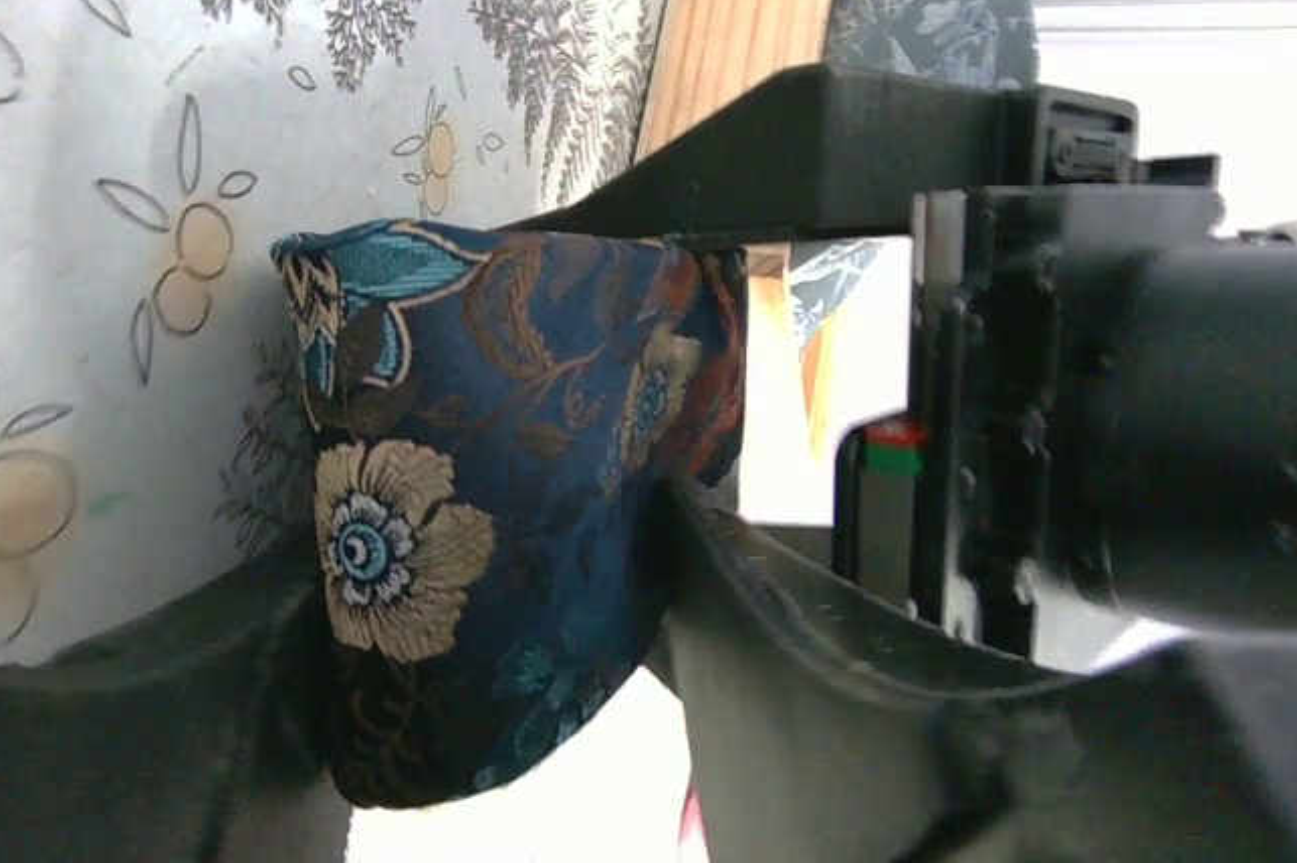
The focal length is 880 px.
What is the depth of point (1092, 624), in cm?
13.3
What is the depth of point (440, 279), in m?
0.098
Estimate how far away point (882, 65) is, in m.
0.241
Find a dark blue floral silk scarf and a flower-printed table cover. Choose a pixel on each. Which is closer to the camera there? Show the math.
Dark blue floral silk scarf: pixel (527, 353), depth ≈ 10.5 cm
Flower-printed table cover: pixel (29, 97), depth ≈ 8.1 cm
Compare the depths: 8.1 < 10.5
Closer to the camera: flower-printed table cover
